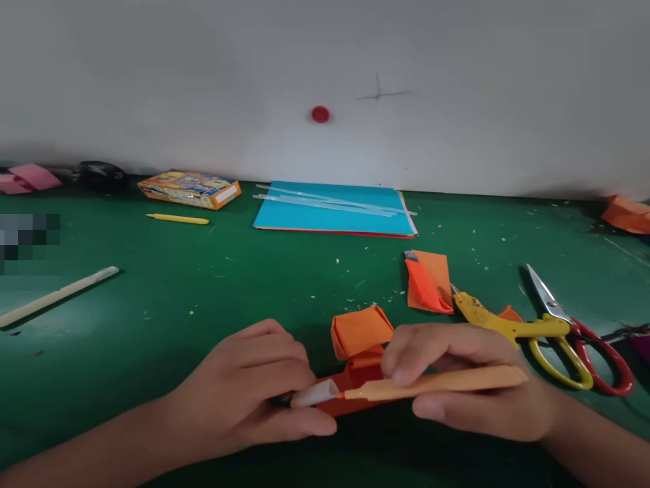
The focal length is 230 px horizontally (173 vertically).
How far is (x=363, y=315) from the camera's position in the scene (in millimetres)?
242

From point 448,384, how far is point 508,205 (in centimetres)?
62.3

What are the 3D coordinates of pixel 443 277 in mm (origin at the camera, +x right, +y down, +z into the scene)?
(193, 72, 357)

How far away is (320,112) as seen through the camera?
0.390 meters

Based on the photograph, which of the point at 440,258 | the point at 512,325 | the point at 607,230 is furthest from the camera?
the point at 607,230

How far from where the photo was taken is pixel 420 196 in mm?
556

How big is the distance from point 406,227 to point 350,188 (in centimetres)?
20.1

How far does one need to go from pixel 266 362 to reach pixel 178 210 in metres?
0.443

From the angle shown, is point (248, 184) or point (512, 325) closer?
point (512, 325)

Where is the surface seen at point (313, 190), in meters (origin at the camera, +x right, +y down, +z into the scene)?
(-0.024, -0.164, 0.543)

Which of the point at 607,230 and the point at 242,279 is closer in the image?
the point at 242,279

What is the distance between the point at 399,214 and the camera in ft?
1.580

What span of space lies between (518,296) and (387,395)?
0.331 m

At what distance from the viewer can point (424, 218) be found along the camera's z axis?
1.588 ft

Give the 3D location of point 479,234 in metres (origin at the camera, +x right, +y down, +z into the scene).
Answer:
(0.320, -0.027, 0.449)

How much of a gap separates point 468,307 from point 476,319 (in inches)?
0.86

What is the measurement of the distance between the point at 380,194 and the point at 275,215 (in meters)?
0.259

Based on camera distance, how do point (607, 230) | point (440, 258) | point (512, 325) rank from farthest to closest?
point (607, 230), point (440, 258), point (512, 325)

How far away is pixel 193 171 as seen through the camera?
52.6 cm

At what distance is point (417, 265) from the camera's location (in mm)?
367

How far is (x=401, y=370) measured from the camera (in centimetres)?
13.1

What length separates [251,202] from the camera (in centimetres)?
49.9
